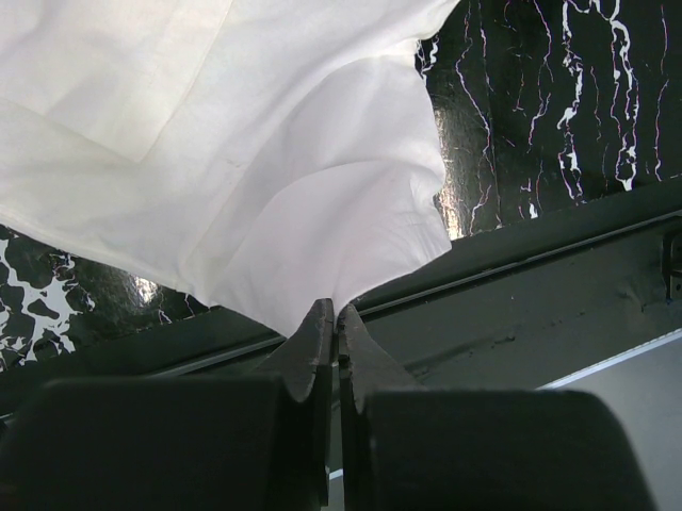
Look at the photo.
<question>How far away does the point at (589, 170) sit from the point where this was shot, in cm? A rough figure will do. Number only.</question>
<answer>36</answer>
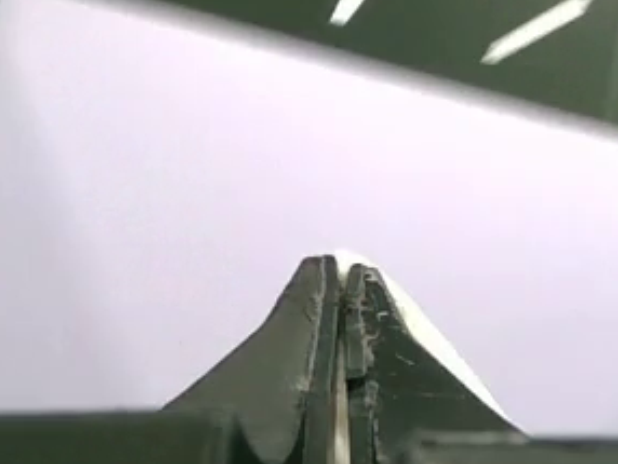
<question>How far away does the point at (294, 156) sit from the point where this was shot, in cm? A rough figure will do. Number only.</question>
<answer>91</answer>
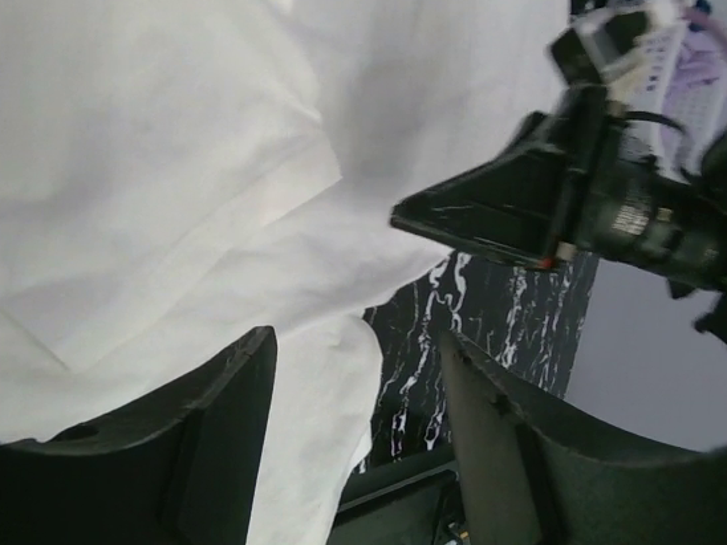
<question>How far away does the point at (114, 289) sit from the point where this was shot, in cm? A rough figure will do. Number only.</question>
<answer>25</answer>
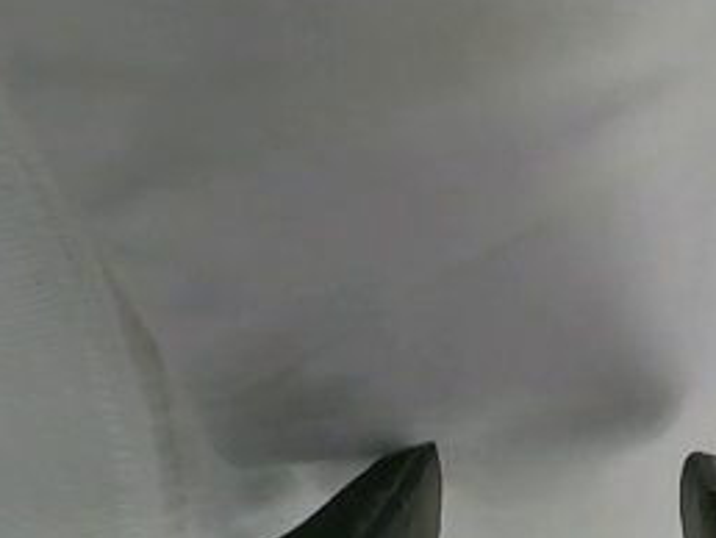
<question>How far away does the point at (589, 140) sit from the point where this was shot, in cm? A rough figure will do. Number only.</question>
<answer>13</answer>
